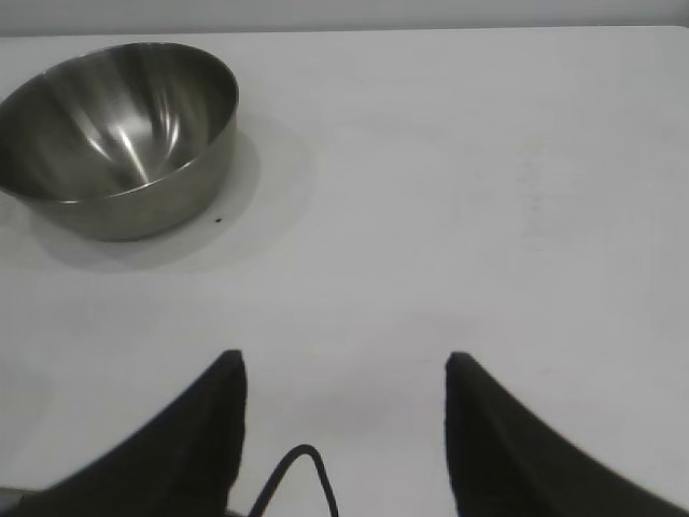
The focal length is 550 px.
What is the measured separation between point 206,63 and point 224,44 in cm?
20.7

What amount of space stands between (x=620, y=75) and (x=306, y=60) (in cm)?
31.7

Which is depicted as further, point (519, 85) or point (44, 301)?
point (519, 85)

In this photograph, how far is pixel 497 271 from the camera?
393 millimetres

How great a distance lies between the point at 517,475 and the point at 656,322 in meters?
0.327

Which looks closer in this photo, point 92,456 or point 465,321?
point 92,456

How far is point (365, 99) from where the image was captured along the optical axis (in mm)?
546

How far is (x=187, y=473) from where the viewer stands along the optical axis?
80 mm

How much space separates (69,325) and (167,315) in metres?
0.068

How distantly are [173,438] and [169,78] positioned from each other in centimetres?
44.7

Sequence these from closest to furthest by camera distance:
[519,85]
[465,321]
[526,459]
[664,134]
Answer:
[526,459]
[465,321]
[664,134]
[519,85]

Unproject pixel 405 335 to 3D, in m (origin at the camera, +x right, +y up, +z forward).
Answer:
(0.038, -0.059, 0.363)

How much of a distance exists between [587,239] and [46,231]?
42.2 cm

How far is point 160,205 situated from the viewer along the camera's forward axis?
38.3 centimetres

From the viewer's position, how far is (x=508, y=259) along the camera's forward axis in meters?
0.399

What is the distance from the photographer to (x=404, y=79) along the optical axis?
56.4 centimetres

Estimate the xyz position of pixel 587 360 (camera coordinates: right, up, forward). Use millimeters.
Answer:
(147, -70, 343)

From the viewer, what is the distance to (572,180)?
0.448 meters

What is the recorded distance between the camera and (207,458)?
9.1 centimetres

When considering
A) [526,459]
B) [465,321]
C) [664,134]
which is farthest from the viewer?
[664,134]

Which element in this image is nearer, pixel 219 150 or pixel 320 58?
pixel 219 150

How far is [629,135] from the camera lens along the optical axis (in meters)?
0.480

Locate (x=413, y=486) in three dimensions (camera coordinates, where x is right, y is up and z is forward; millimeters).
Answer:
(36, -130, 301)
